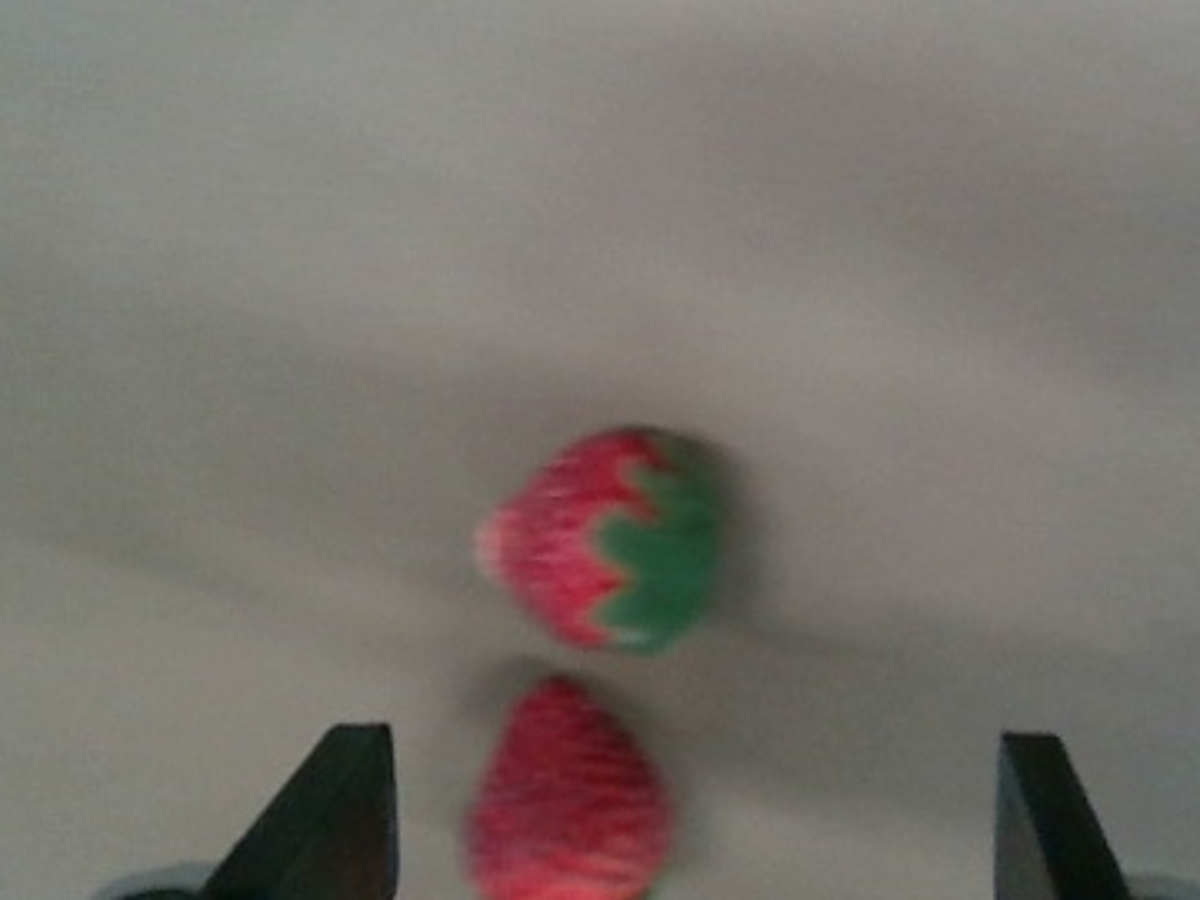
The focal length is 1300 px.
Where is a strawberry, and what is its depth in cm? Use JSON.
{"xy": [568, 828], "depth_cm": 19.4}
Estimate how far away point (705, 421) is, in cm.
19.6
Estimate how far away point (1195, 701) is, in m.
0.206
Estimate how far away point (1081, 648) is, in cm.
20.4
